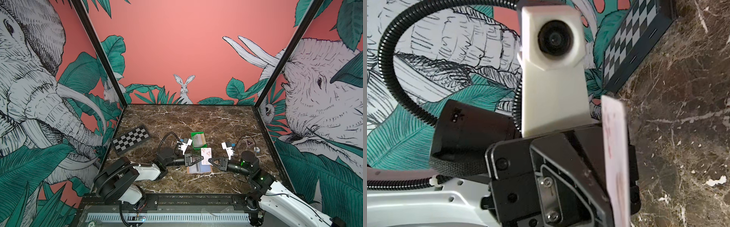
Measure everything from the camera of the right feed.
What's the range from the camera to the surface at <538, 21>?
Depth: 16.6 cm.

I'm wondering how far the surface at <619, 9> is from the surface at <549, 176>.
approx 70.4 cm

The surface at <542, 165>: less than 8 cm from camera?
No

